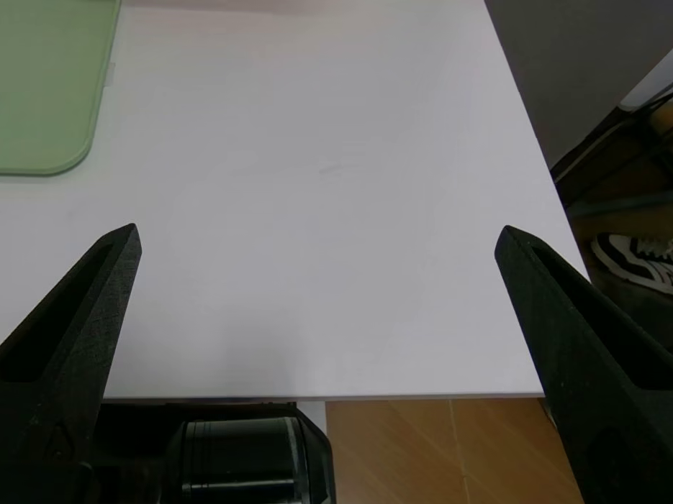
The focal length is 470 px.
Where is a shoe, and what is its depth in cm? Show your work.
Location: (651, 261)
Endpoints: (648, 287), (661, 240)
Size in the image = sqrt((661 - 648)^2 + (287 - 240)^2) = 49 px
Real size: about 12.7 cm
Depth = focal length * real size / size in the image = 470 * 12.7 / 49 = 121.8 cm
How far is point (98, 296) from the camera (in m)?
0.093
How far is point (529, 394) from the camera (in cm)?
32.6
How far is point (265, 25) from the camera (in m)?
0.478
